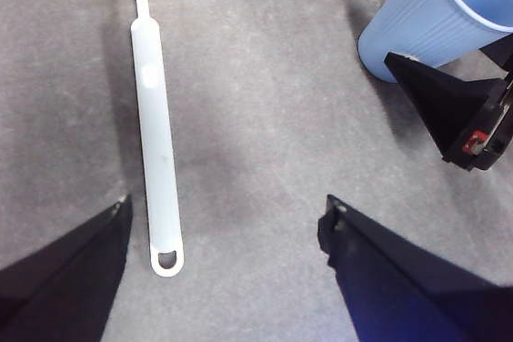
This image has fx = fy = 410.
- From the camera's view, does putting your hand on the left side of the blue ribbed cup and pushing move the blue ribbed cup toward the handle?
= no
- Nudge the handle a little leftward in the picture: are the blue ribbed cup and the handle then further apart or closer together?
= further apart
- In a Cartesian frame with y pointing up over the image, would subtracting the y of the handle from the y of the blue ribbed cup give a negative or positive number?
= positive
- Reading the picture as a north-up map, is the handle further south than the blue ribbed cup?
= yes
